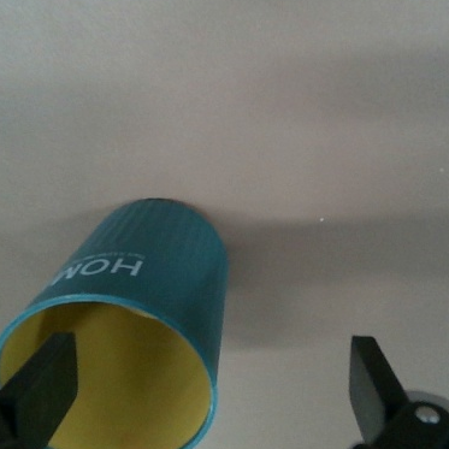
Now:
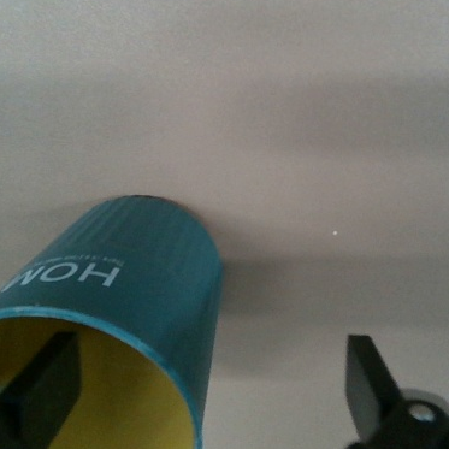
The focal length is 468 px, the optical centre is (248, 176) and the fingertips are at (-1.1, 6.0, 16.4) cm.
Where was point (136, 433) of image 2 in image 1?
[164, 395]
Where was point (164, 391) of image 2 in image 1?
[186, 356]
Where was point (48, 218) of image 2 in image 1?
[75, 223]
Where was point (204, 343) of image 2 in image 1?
[215, 318]
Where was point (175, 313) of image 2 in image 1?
[190, 294]
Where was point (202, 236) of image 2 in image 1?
[208, 230]
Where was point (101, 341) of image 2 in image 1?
[135, 319]
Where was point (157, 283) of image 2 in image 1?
[173, 271]
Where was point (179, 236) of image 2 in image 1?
[189, 231]
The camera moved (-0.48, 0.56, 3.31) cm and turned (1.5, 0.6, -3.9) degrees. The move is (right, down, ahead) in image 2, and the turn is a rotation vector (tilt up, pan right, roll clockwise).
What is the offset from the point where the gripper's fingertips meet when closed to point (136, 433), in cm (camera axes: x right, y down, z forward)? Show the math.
Match in image 1: (164, 395)
Lens distortion: small
Without the rotation = (164, 395) rotated by (-1.5, -0.6, 3.9) degrees = (142, 404)
Disparity in y = 404 - 433 = -29 px
Pixels from centre = 404 - 176 = 228 px
Depth = (focal length * move down - pixels from centre * move ahead) / disparity = (468 * 0.56 - 228 * 3.31) / (-29) = (262.08 - 754.68) / (-29) = -492.6 / (-29) = 17.0 cm
Right of the camera: about -4.1 cm
Down from the camera: about 9.5 cm
From the fingertips = (right, down, depth) - fingertips = (-4.1, 9.5, 17.0) - (-1.1, 6.0, 16.4) = (-3.0, 3.5, 0.6) cm
Between the fingers? no
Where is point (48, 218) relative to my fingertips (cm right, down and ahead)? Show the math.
Match in image 1: (75, 223)
Lens distortion: small
Without the rotation = (75, 223) rotated by (-1.5, -0.6, 3.9) degrees = (66, 223)
Disparity in x = 66 - 48 = 18 px
Pixels from centre = 66 - 248 = -182 px
Depth = (focal length * move right - pixels from centre * move ahead) / disparity = (468 * (-0.48) - (-182) * 3.31) / 18 = (-224.64 - (-602.42)) / 18 = 377.78 / 18 = 21.0 cm
Right of the camera = (x - centre x) * depth / focal length = (48 - 248) * 21.0 / 468 = -9.0 cm
Down from the camera = (y - centre y) * depth / focal length = (218 - 176) * 21.0 / 468 = 1.9 cm
From the fingertips = (right, down, depth) - fingertips = (-9.0, 1.9, 21.0) - (-1.1, 6.0, 16.4) = (-7.9, -4.1, 4.6) cm
Between the fingers? no
